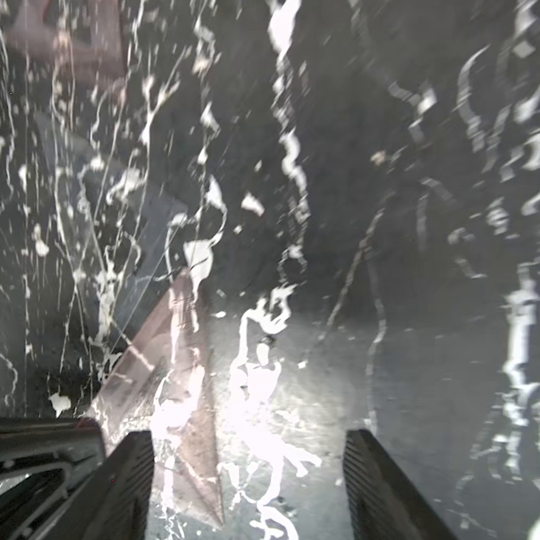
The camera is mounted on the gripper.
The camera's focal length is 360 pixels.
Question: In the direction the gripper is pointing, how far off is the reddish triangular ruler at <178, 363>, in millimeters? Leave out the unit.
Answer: 71

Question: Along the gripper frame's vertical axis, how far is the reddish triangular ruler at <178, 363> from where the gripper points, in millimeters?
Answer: 40 down

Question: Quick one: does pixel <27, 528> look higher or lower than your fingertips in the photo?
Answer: lower

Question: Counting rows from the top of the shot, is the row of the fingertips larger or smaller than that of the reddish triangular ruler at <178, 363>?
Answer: larger

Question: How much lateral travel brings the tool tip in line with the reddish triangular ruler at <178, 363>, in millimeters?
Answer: 41 left

